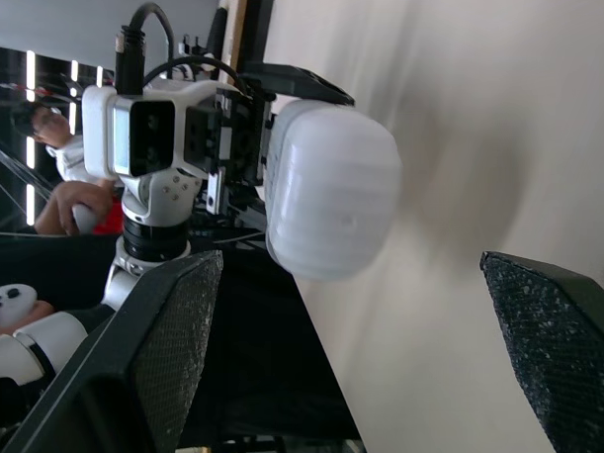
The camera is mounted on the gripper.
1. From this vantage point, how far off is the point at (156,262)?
The point at (156,262) has a depth from the camera of 14.8 in.
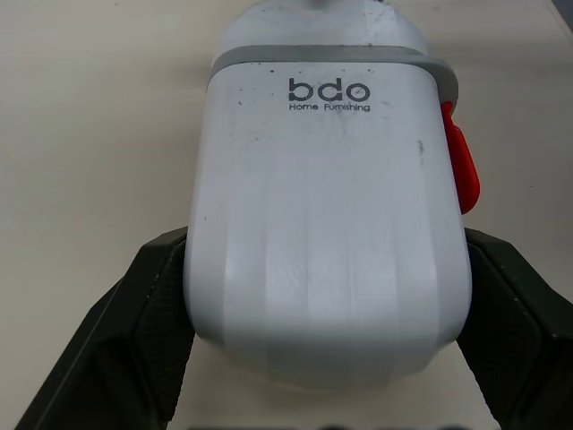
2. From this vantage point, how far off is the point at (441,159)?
The point at (441,159) has a depth from the camera of 3.1 in.
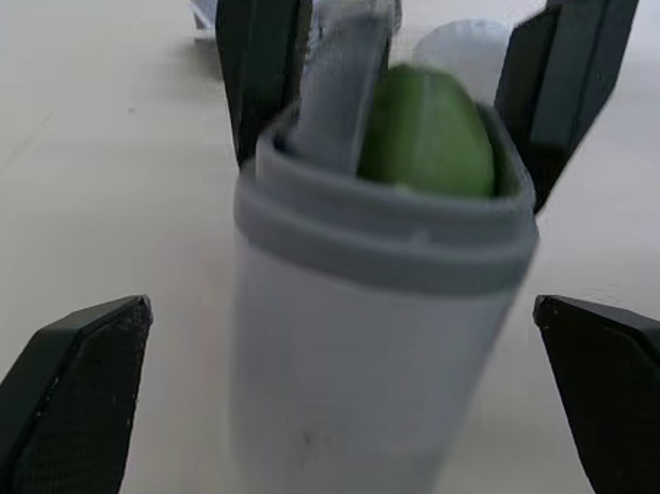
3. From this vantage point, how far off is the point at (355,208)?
The point at (355,208) has a depth from the camera of 3.2 in.
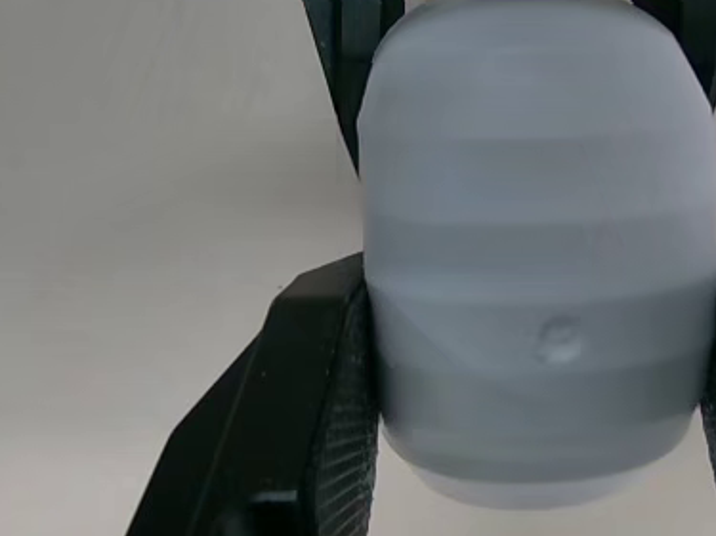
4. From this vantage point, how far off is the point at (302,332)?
The point at (302,332) has a depth from the camera of 3.0 in.
